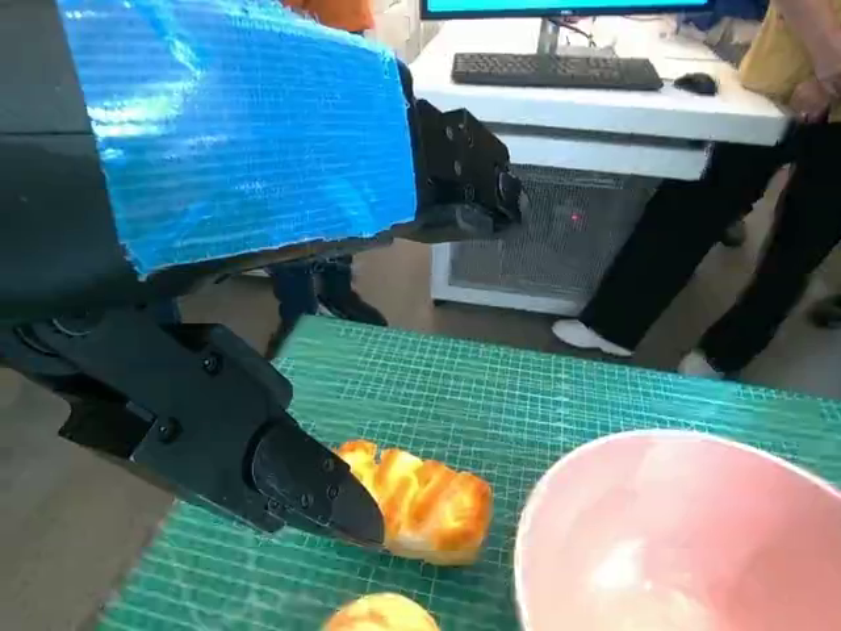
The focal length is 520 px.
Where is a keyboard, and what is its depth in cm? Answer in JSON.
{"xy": [560, 71], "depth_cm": 104.1}
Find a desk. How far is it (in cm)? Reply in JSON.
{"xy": [619, 97], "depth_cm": 97.8}
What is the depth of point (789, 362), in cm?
150.3
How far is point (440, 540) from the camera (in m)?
0.309
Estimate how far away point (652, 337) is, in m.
1.569
